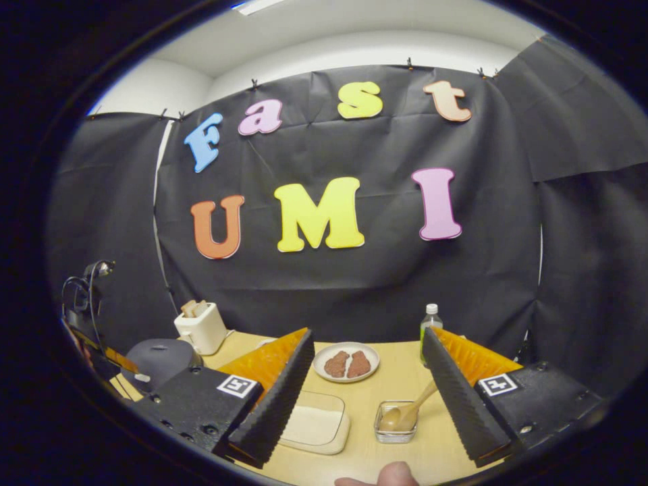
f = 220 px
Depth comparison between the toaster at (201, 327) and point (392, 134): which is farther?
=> point (392, 134)
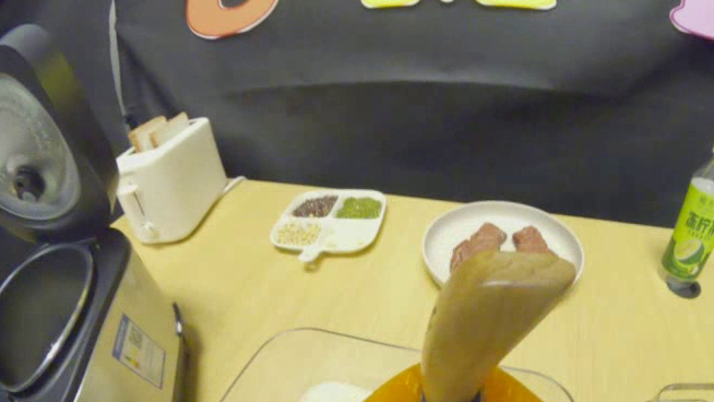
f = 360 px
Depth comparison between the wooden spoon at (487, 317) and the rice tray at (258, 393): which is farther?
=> the rice tray
